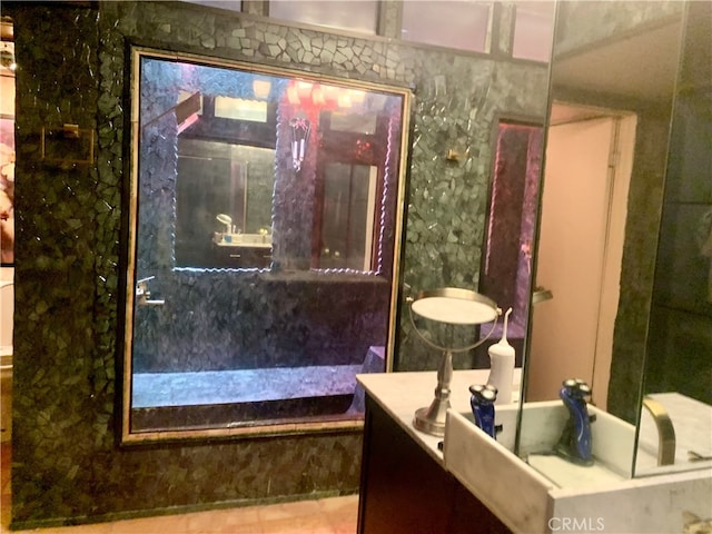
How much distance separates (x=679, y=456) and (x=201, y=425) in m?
2.24

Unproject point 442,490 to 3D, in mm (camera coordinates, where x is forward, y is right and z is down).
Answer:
(1381, 217, 561)

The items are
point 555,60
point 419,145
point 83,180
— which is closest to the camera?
point 555,60

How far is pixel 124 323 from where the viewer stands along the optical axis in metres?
2.43

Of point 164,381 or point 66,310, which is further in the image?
point 164,381

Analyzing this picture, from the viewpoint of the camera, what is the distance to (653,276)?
1.10 meters

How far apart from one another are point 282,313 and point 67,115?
211cm

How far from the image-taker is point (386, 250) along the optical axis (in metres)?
3.36

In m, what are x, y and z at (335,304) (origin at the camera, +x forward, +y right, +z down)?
(4.09, -0.15, 0.28)

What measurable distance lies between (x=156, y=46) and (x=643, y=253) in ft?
6.94

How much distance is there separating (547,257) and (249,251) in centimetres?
294

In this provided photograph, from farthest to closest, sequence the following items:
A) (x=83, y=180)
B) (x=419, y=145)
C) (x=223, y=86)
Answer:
1. (x=223, y=86)
2. (x=419, y=145)
3. (x=83, y=180)

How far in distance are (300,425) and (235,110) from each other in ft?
7.18

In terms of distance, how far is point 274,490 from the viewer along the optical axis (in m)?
2.72

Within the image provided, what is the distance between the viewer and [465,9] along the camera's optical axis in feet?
9.39

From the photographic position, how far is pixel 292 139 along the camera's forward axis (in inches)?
155

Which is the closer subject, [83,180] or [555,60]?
[555,60]

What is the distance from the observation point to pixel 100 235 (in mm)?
2369

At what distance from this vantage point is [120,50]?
91.1 inches

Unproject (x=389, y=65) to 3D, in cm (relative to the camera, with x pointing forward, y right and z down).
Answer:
(269, 17, -99)

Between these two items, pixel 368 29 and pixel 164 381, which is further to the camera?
pixel 164 381

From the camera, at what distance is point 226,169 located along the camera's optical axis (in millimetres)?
3869

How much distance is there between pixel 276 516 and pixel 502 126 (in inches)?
94.0
